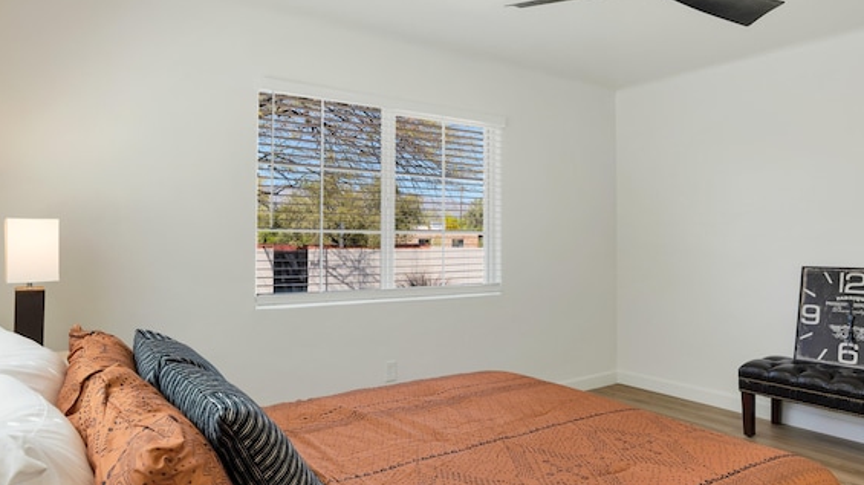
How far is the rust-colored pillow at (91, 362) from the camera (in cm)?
177.0
